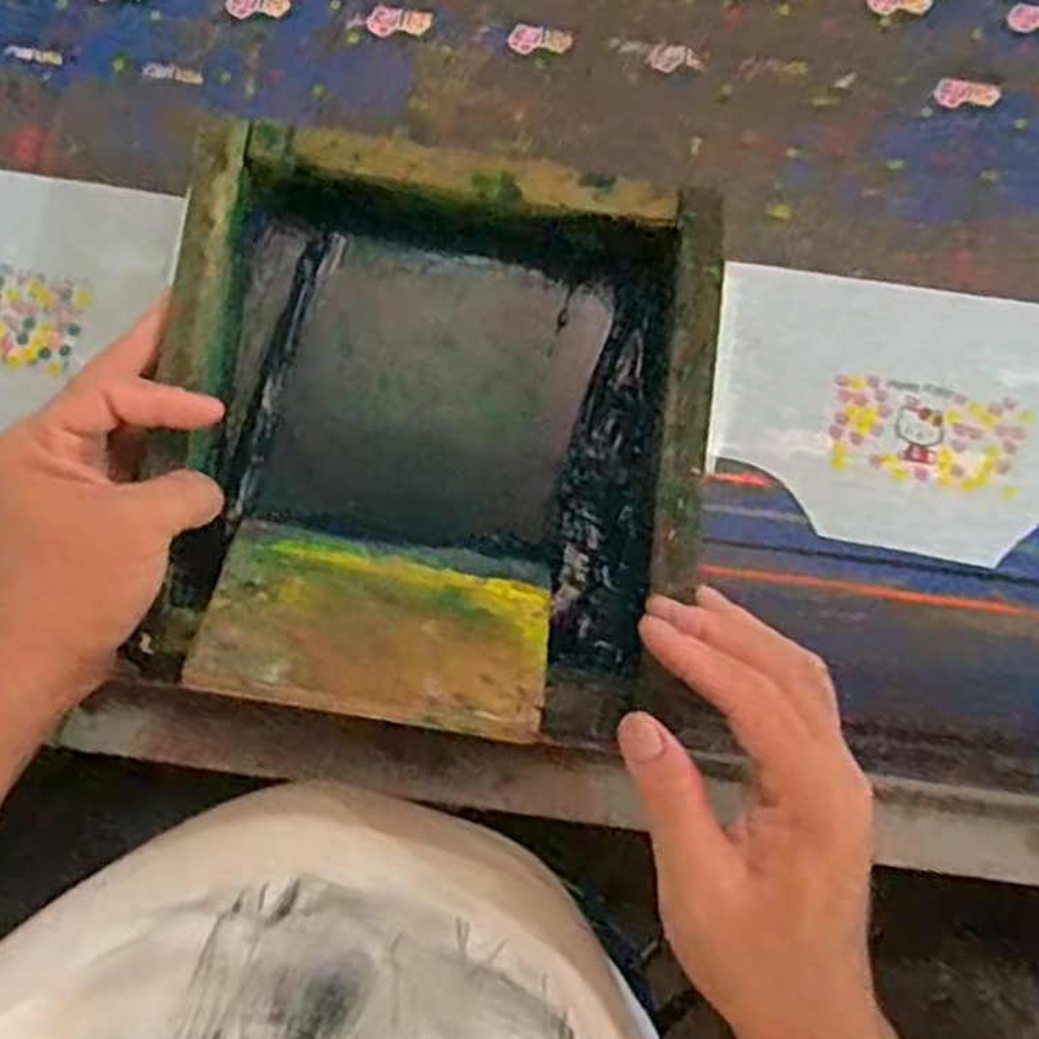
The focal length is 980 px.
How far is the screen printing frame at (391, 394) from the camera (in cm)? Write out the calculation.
Endpoints: (474, 155), (387, 723)
Actual size ~ 26.5 cm
Size in pixels = sqrt((474 - 387)**2 + (723 - 155)**2) = 575 px
Depth = focal length * actual size / size in pixels = 980 * 26.5 / 575 = 45.2 cm
